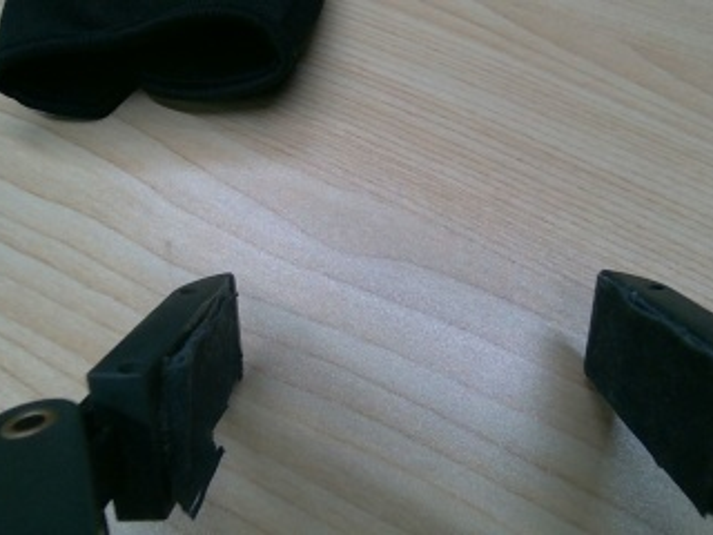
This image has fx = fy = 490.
distance camera pixel [192, 339] 6.8cm
How much is the distance from pixel [502, 355] to pixel [192, 326]? 6.8cm
Is it pixel [593, 286] or pixel [192, 326] that's closer to the camera? pixel [192, 326]
Tell me the distance from the viewpoint to pixel [538, 277]. 11.7cm
What's the distance from my viewpoint to pixel [333, 41]? 16.0cm
Looking at this photo, what's the depth of pixel [315, 221]? 12.5cm
How long would a straight line from pixel [315, 221] to pixel [538, 277] be? 5.7cm
